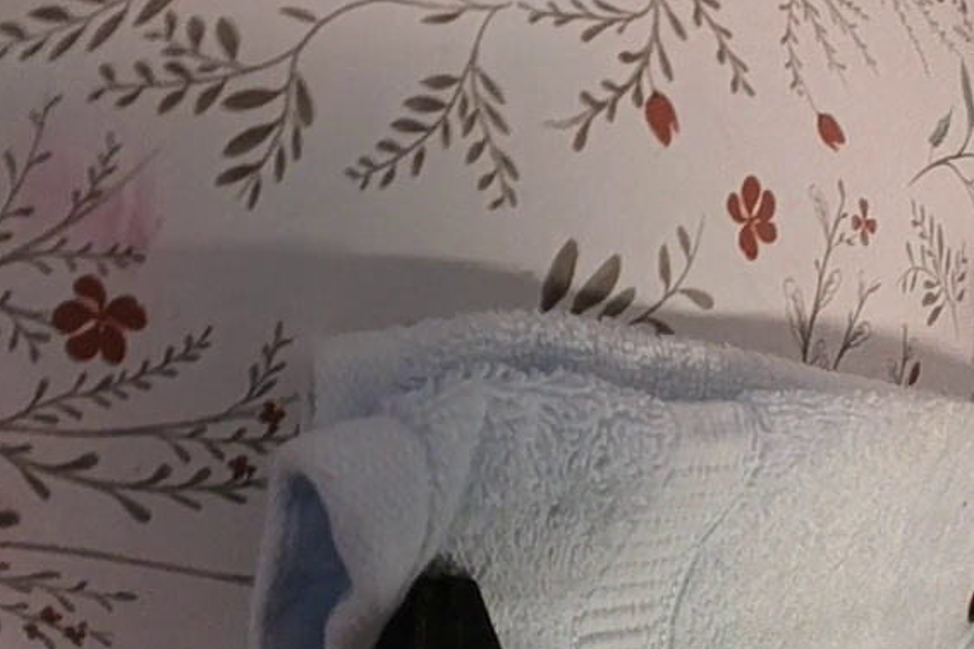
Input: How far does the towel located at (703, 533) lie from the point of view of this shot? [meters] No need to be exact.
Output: Roughly 0.10 m
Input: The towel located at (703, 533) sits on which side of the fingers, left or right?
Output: Right
